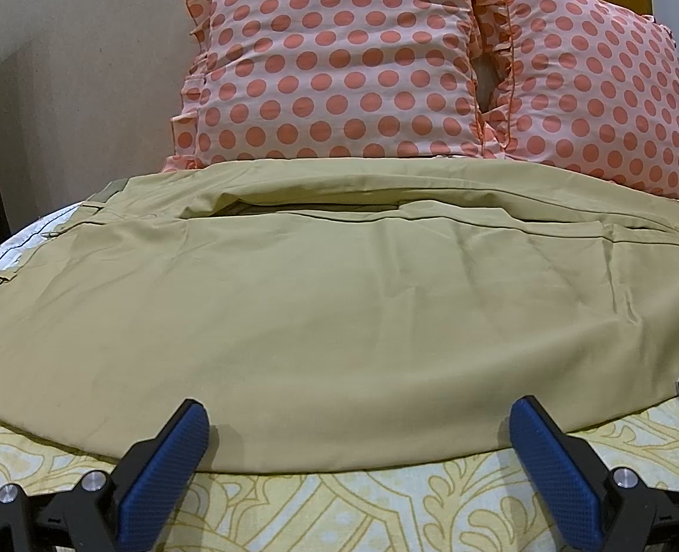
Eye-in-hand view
Query: How far is point (412, 263) from me, looking through this camera, in centimetres?
Result: 19.7
Query: From the camera, how far is point (547, 228), in centimetres?
Result: 24.5
Query: For this image, determine the depth of point (536, 89). I need it in centimetres.
Result: 42.8
Query: If you measured straight from point (542, 64) to point (547, 228) with a ruler, what would you get, in centimetres?
Result: 35.2
Query: does the camera sit more than 20 centimeters from point (542, 64)
Result: yes
Query: depth from camera for point (155, 176)
I need it in centimetres.
Result: 46.6
